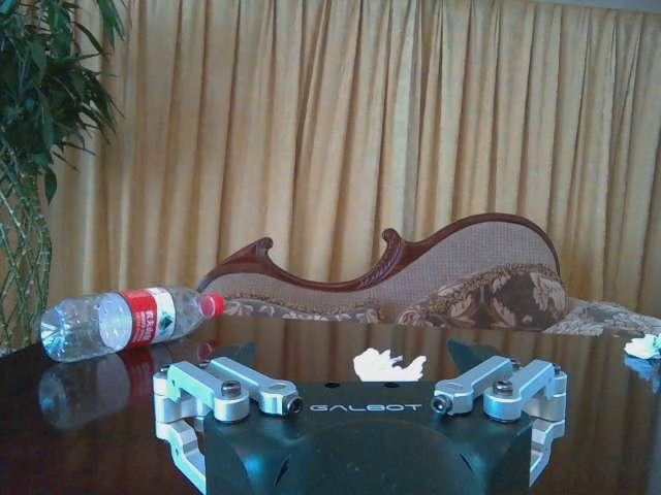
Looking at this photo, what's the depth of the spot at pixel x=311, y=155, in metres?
2.34 m.
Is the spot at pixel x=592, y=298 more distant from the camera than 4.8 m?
Nope.
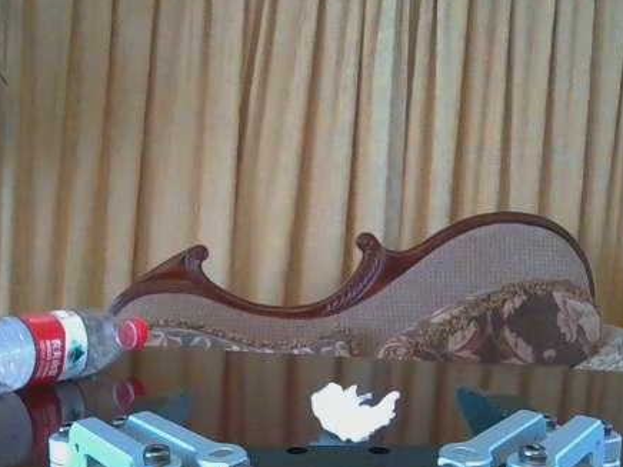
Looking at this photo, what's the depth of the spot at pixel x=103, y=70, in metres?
2.32 m.
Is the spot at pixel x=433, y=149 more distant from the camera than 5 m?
Nope.
